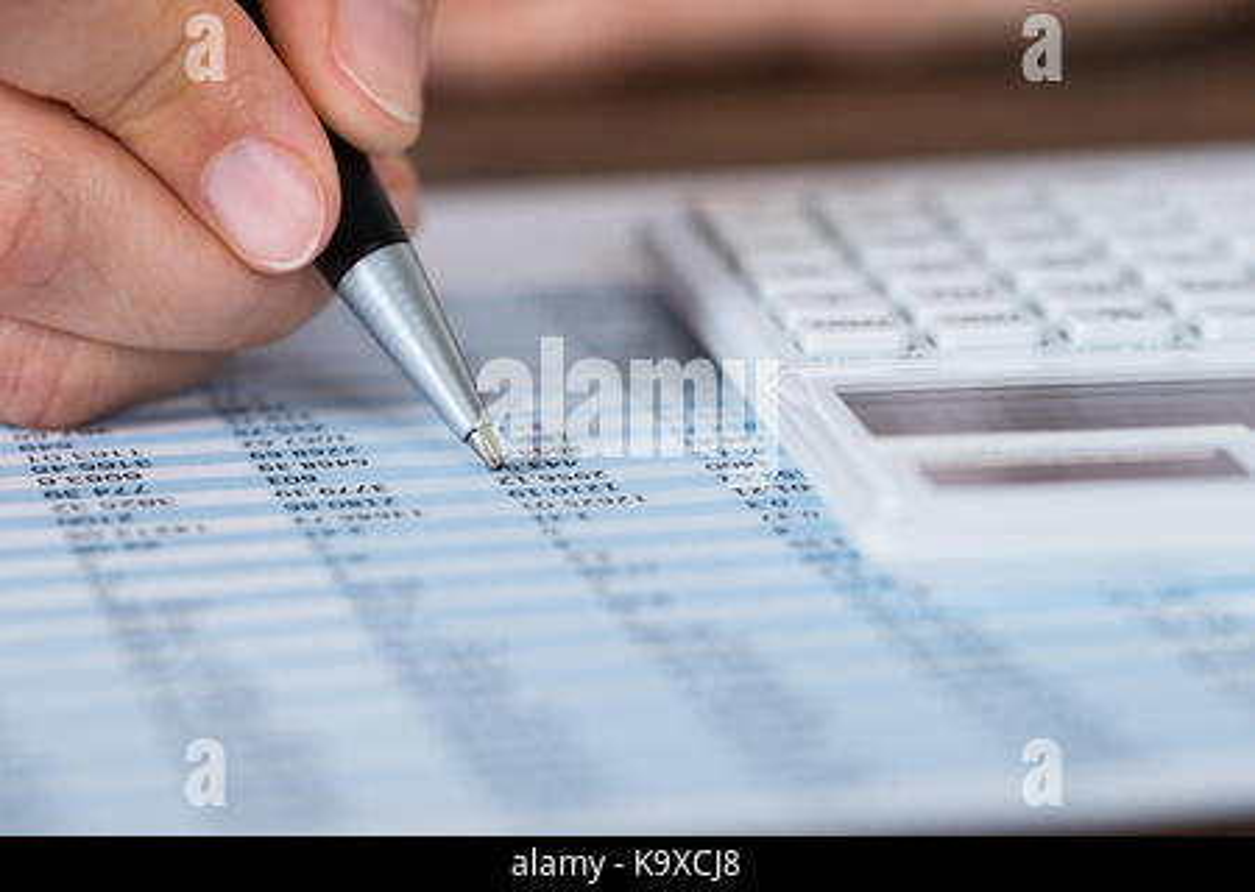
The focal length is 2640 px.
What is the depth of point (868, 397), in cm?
27.7
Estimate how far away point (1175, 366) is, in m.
0.284
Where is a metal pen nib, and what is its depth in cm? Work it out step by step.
Pixel: (419, 341)
Endpoints: (366, 257), (500, 466)
Apparent size = √((500 - 366)² + (466 - 257)²) = 248 px
Physical size ≈ 2.6 cm
Depth = focal length · physical size / apparent size = 2640 · 2.6 / 248 = 27.7 cm
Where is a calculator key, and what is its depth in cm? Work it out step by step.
Pixel: (944, 285)
Endpoints: (885, 285), (1005, 288)
Apparent size = √((1005 - 885)² + (288 - 285)²) = 120 px
Physical size ≈ 1.4 cm
Depth = focal length · physical size / apparent size = 2640 · 1.4 / 120 = 30.8 cm
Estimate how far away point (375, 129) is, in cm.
28.7
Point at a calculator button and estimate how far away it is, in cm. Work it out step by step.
Pixel: (1075, 282)
Endpoints: (1013, 280), (1133, 285)
Apparent size = √((1133 - 1013)² + (285 - 280)²) = 120 px
Physical size ≈ 1.4 cm
Depth = focal length · physical size / apparent size = 2640 · 1.4 / 120 = 30.8 cm
